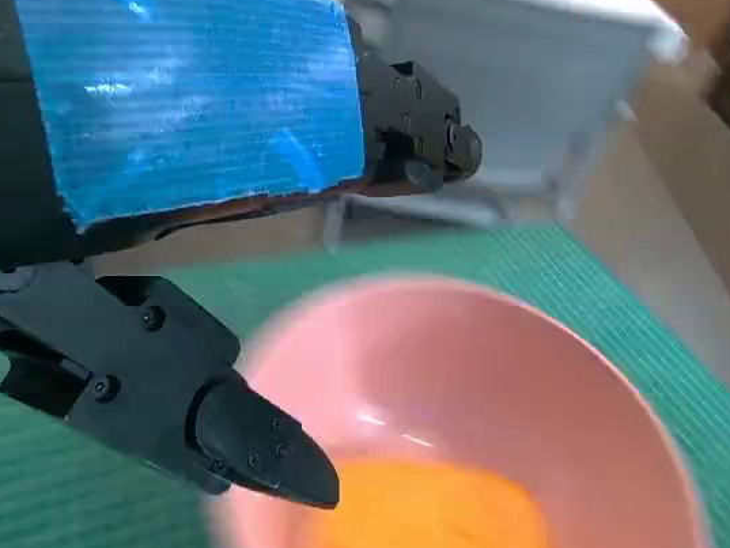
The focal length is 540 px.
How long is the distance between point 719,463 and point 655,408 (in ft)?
0.160

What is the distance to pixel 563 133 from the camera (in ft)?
3.281

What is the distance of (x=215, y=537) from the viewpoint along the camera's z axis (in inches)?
10.70

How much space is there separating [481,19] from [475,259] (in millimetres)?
602

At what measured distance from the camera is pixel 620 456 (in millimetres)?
262

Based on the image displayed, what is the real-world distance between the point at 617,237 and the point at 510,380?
1.757 m

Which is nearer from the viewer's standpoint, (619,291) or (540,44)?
(619,291)

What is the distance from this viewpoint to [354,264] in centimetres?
45.0

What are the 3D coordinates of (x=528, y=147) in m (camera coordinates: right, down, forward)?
(0.316, -0.245, 1.028)

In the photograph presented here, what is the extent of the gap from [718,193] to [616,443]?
238.5cm

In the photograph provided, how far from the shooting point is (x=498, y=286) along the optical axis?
457mm

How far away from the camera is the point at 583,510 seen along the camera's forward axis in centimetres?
26.7

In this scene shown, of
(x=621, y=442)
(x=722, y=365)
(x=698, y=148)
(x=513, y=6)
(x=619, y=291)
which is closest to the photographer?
(x=621, y=442)

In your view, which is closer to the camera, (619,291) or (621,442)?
(621,442)

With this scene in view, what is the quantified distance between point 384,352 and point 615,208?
194.6cm

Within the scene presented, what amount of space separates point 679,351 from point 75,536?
43.6 centimetres

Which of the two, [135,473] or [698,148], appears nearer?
[135,473]

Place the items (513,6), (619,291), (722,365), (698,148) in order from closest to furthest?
(619,291) → (513,6) → (722,365) → (698,148)

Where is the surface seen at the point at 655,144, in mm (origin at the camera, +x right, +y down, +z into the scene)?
(1354, -601, 2453)

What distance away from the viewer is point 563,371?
0.939ft

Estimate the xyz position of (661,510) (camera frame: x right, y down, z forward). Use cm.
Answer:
(13.3, 10.6, 23.9)

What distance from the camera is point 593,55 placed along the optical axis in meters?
0.903

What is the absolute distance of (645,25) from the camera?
85.1cm
